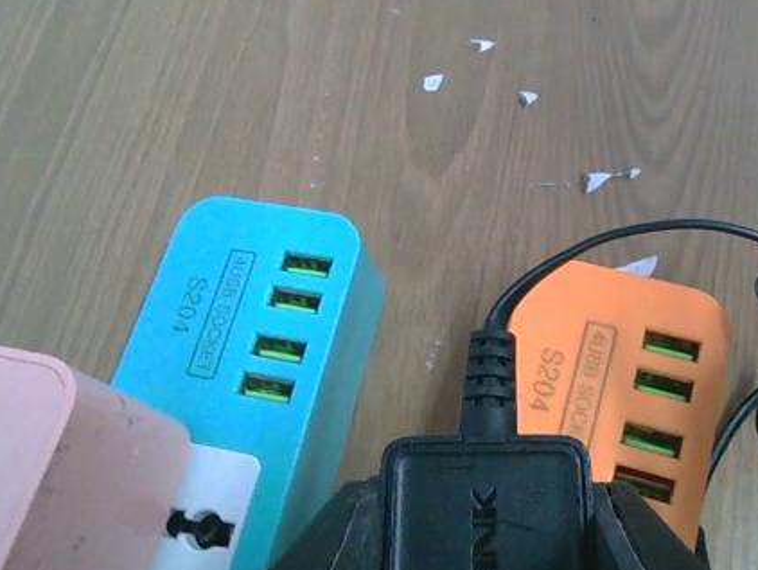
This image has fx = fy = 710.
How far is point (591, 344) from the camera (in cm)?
15.8
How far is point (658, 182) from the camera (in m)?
0.210
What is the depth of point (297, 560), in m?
0.069
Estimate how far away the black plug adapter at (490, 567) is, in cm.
7.9
